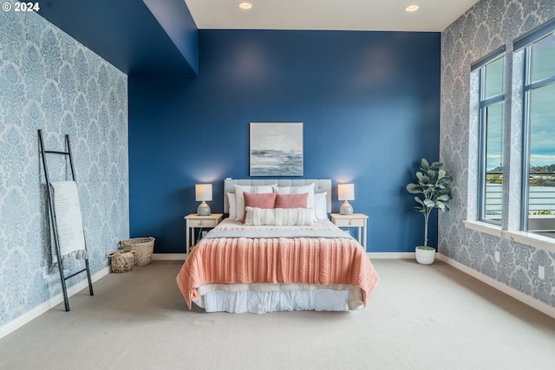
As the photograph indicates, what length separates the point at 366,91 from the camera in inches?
192

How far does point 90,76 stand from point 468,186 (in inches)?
194

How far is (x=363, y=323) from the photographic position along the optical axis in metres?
2.72

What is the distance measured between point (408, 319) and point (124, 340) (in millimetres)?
2347

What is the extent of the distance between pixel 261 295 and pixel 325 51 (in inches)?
146

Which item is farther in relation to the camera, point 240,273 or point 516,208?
point 516,208

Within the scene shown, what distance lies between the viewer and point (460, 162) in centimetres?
438

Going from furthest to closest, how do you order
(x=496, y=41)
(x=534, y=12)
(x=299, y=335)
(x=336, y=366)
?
(x=496, y=41) > (x=534, y=12) > (x=299, y=335) > (x=336, y=366)

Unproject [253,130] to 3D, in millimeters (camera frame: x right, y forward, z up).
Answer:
(-362, 4852, 829)

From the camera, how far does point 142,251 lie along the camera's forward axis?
14.6ft

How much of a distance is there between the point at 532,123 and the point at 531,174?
53 cm

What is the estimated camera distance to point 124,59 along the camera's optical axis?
406 cm

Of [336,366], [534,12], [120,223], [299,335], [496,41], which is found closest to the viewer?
[336,366]

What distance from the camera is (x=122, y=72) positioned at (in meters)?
4.62

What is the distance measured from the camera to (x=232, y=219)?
4496mm

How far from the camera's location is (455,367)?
210 centimetres

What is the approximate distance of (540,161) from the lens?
321 centimetres

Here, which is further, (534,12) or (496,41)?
(496,41)

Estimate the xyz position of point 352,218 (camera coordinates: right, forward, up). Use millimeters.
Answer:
(1057, 4504, -477)

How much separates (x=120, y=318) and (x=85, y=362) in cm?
67

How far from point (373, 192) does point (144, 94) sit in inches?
149

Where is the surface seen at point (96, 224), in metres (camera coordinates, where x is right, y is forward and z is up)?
(-2.25, 3.97, -0.50)
